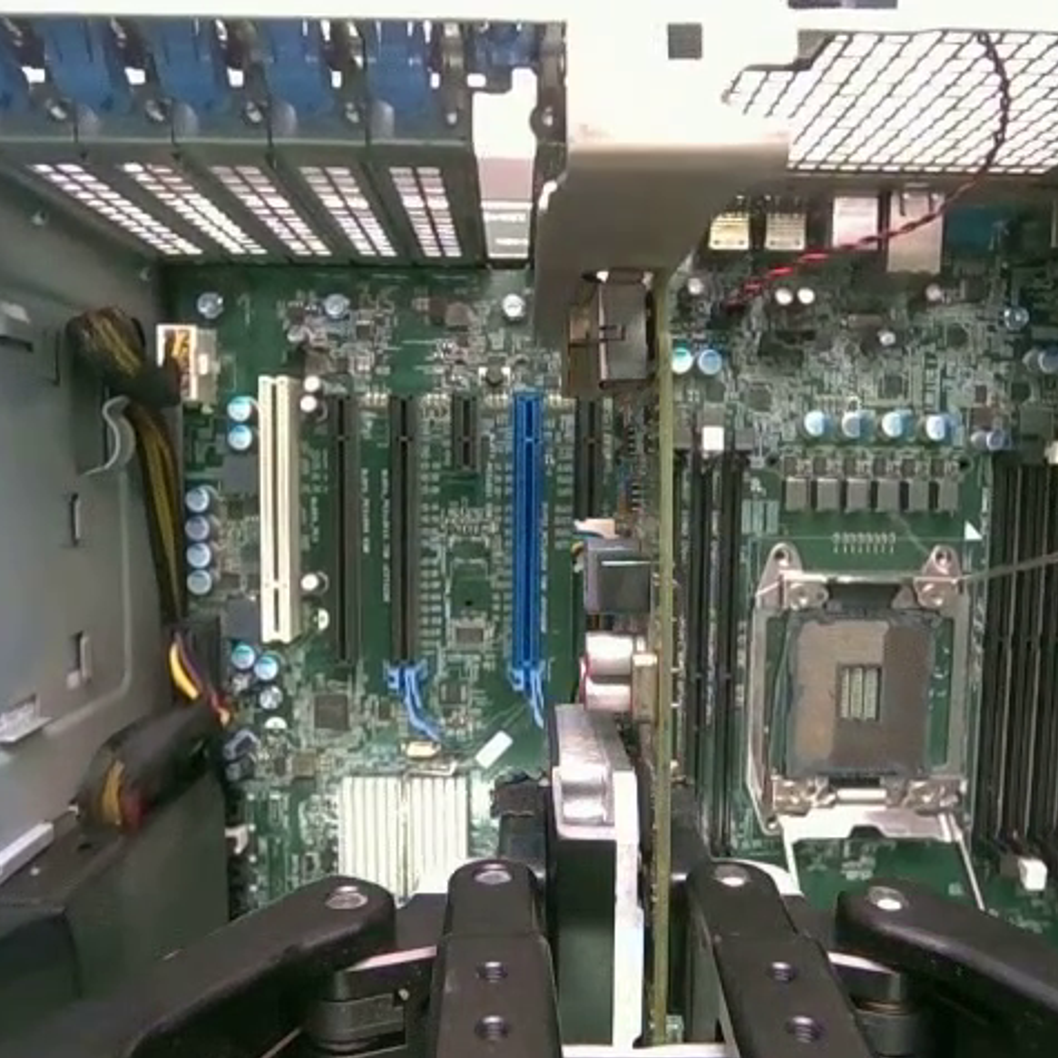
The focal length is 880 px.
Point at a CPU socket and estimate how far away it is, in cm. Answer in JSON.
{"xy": [858, 680], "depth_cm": 30.6}
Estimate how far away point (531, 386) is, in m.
0.296
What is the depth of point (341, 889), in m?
0.104
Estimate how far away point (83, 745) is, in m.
0.244
